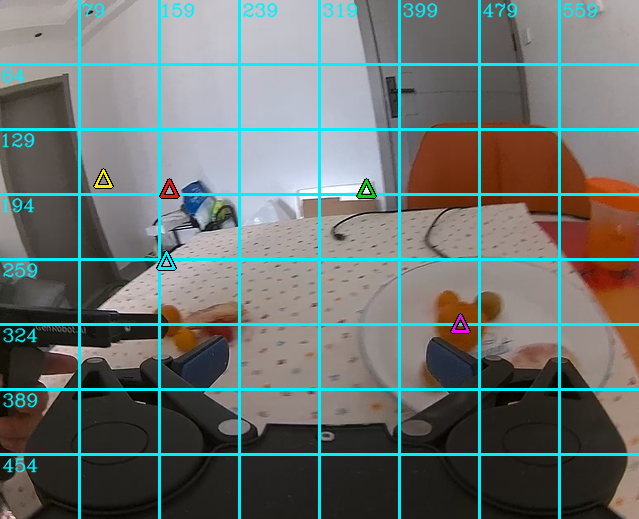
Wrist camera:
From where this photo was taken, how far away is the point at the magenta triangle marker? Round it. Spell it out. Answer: twenty-one centimetres
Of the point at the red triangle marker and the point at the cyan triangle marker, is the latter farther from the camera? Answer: nope
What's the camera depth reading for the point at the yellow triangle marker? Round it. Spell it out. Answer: two hundred twenty-one centimetres
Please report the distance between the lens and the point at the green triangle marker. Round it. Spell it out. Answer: one hundred seventy-three centimetres
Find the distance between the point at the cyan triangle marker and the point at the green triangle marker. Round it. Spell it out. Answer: one hundred thirty-six centimetres
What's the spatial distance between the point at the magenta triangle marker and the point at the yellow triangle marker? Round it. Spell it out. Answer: two hundred ninety-six centimetres
